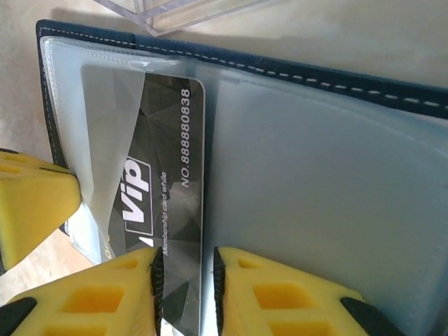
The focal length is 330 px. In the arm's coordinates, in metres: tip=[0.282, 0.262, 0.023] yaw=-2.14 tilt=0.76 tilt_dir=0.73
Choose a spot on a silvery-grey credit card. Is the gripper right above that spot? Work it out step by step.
Silvery-grey credit card: pixel (158, 200)
Spot straight below the gripper: (199, 256)
Error right in the image ≈ -0.015 m
Error up in the image ≈ 0.014 m
Image right, in the arm's axes = (cos(yaw), sin(yaw)) = (cos(-2.14), sin(-2.14)) = (-0.539, -0.842)
Image up, in the arm's axes = (-sin(yaw), cos(yaw)) = (0.842, -0.539)
Move = error right · image right + error up · image up = -0.015 · (-0.539, -0.842) + 0.014 · (0.842, -0.539) = (0.020, 0.005) m
New position = tip + move = (0.282, 0.262) + (0.020, 0.005) = (0.302, 0.267) m
Length of the move = √(0.020² + 0.005²) = 0.021 m
Lined up (within 0.02 m)? 0.021 ≥ 0.02, so no
